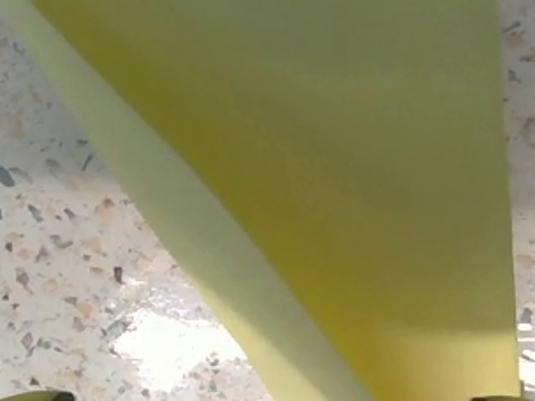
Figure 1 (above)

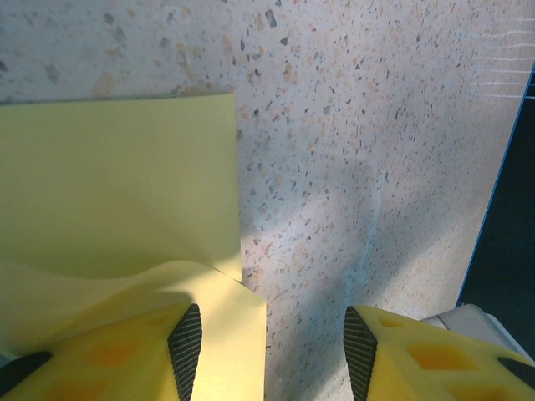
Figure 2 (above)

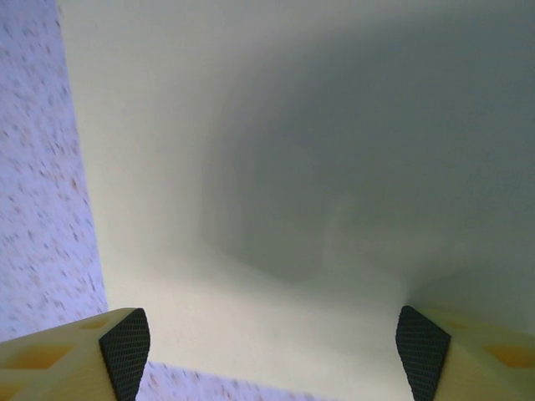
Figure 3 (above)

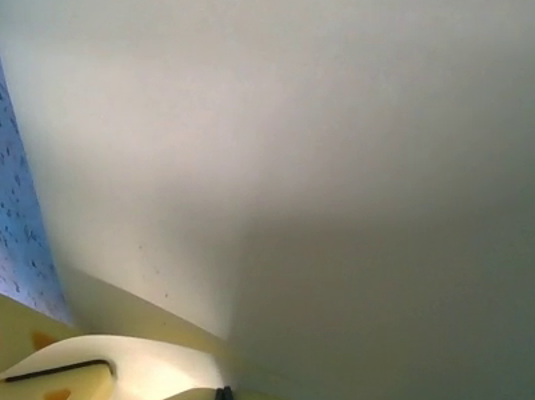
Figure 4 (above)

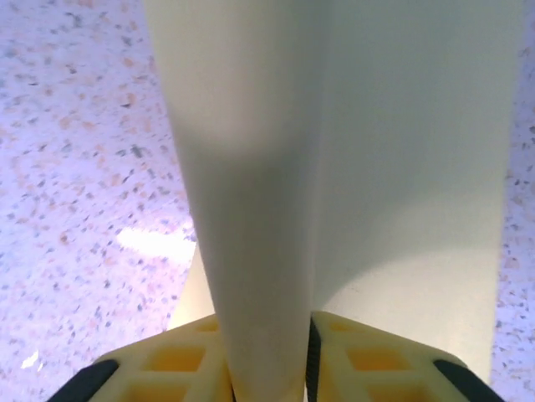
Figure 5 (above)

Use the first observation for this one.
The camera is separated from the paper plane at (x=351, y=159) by 12.5 cm.
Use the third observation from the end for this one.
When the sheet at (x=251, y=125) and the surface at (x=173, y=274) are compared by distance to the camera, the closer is the sheet at (x=251, y=125).
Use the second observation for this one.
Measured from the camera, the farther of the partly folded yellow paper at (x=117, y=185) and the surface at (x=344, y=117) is the surface at (x=344, y=117).
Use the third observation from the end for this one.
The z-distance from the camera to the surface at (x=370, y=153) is 9.3 cm.
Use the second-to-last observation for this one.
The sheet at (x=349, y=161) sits 6.2 cm from the camera.
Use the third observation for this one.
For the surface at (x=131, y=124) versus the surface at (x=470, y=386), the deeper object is the surface at (x=131, y=124).
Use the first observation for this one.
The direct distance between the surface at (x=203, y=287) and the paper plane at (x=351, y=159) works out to 3.9 cm.
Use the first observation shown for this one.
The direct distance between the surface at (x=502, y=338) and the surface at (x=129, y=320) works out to 7.4 cm.
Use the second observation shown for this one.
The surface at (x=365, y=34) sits 12.2 cm from the camera.
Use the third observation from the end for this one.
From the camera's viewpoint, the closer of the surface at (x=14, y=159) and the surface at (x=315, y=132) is the surface at (x=315, y=132).
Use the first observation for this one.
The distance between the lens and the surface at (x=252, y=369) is 14.2 cm.
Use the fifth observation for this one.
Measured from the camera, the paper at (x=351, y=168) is 11.5 cm away.
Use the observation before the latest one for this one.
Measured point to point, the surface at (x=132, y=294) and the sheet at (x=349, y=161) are 5.9 cm apart.
